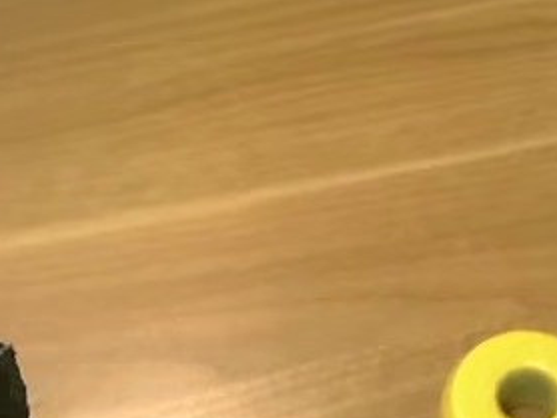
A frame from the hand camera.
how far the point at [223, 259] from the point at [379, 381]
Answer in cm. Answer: About 7.9 cm.
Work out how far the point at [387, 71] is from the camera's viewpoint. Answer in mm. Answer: About 363 mm.
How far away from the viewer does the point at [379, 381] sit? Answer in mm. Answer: About 250 mm.
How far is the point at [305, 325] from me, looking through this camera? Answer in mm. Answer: About 271 mm.
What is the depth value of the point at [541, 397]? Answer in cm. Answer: About 22.3 cm.
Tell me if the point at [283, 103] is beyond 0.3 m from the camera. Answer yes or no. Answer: Yes.
